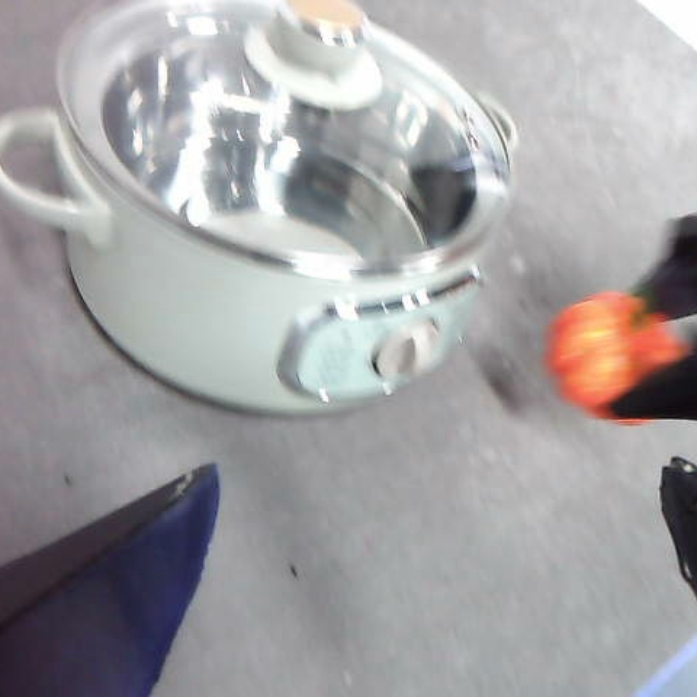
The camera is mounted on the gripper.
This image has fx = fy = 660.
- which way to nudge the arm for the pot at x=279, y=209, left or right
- left
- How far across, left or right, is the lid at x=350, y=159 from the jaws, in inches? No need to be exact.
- left: 3 inches
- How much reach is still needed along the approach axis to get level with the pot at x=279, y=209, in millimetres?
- around 392 millimetres
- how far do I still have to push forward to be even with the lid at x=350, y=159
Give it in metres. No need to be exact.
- around 0.38 metres
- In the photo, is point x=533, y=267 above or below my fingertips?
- above
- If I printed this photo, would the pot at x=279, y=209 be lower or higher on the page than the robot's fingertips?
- higher
